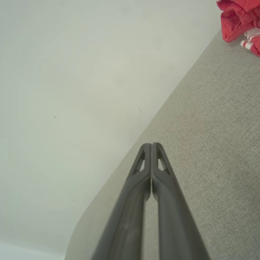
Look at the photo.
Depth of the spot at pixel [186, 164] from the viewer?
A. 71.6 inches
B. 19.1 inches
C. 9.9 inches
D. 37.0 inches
C.

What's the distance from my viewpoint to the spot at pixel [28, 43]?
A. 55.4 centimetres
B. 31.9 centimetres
A.

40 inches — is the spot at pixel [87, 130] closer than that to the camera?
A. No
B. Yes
B.

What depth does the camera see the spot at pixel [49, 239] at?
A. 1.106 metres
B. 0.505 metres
A.

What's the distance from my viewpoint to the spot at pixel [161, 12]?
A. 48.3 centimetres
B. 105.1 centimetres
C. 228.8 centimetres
A.

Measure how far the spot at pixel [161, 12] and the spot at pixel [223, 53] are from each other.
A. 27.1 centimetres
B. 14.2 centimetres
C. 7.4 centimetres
A.

